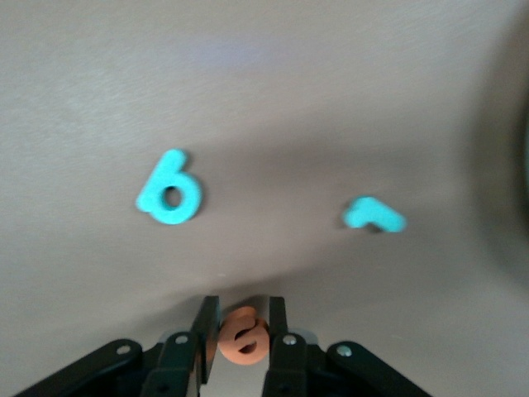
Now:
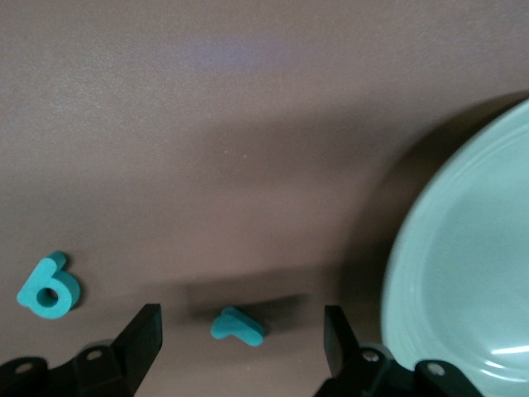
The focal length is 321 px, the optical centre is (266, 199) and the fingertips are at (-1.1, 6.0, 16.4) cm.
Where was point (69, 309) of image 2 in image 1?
[192, 211]
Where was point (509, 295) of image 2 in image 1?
out of view
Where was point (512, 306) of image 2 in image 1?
out of view
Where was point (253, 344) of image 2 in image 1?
[395, 230]
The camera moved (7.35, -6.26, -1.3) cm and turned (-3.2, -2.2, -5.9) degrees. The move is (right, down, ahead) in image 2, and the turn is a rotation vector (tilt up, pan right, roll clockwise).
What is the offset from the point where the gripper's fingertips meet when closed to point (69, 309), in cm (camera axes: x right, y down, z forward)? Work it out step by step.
Same point in image 1: (192, 211)
Lens distortion: small
Corrected for the turn = (192, 211) rotated by (3.2, 2.2, 5.9) degrees = (205, 186)
Disparity in x = 205 - 69 = 136 px
Pixels from centre = 205 - 266 = -61 px
Depth = (focal length * move right - pixels from centre * move ahead) / disparity = (321 * 7.35 - (-61) * (-1.3)) / 136 = (2359.35 - 79.3) / 136 = 2280.05 / 136 = 16.8 cm
Right of the camera ≈ -10.5 cm
Down from the camera ≈ 5.8 cm
From the fingertips = (right, down, depth) - fingertips = (-10.5, 5.8, 16.8) - (-1.1, 6.0, 16.4) = (-9.4, -0.2, 0.4) cm
If I closed now, would that point be between the fingertips? no
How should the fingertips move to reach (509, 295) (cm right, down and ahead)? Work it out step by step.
Same point in image 1: out of view, so can't triangulate
Depth by eye ≈ 16.3 cm
Right of the camera ≈ 12.5 cm
Down from the camera ≈ 4.9 cm
From the fingertips = (right, down, depth) - fingertips = (12.5, 4.9, 16.3) - (-1.1, 6.0, 16.4) = (13.6, -1.1, -0.1) cm
If I closed now, would that point be between the fingertips? no
